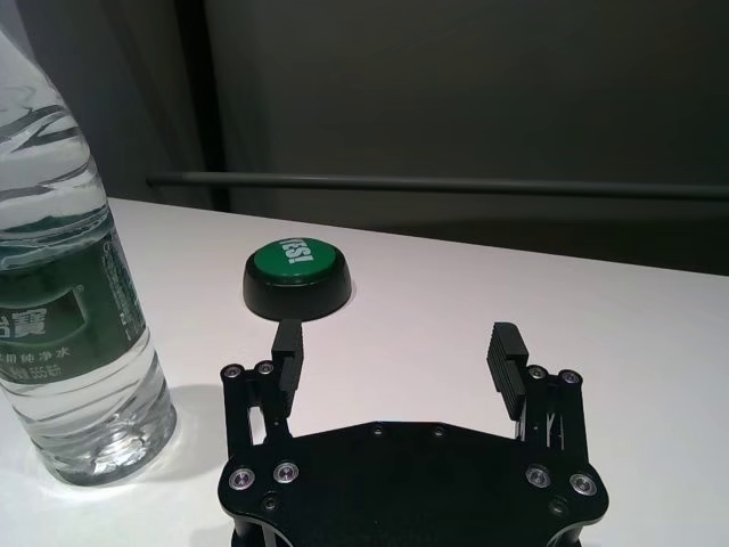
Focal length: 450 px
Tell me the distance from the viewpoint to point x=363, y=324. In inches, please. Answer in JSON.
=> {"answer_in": 12.9}
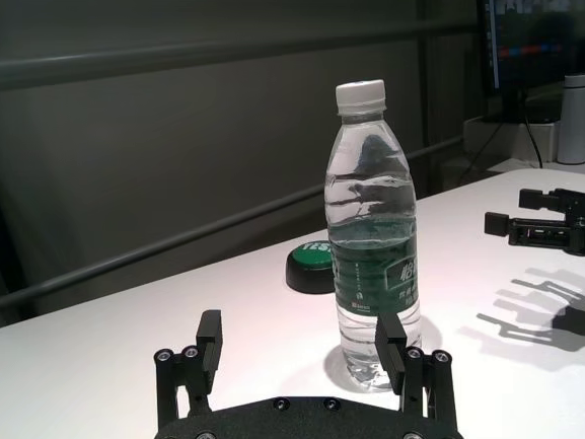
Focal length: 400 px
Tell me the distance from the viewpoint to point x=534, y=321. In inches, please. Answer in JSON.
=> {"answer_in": 14.1}
